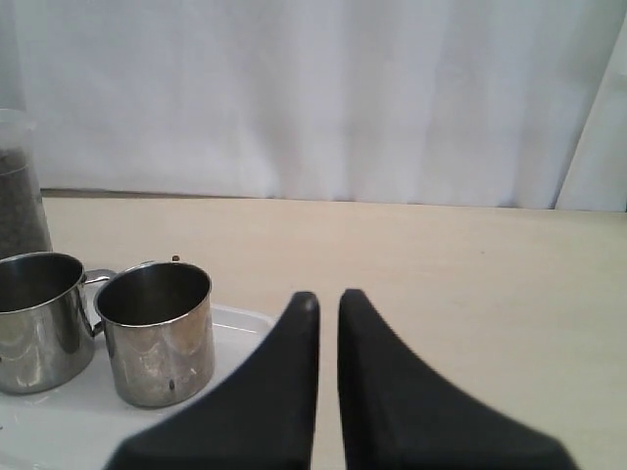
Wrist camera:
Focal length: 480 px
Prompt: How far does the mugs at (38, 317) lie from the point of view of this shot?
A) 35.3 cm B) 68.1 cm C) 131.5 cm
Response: A)

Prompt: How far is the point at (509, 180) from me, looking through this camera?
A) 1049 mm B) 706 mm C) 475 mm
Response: B)

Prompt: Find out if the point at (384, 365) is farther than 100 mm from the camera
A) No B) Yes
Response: A)

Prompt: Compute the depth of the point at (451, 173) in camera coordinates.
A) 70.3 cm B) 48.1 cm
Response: A)

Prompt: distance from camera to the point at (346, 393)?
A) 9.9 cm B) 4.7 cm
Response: A)

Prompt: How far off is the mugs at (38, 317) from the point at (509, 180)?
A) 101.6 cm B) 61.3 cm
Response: B)

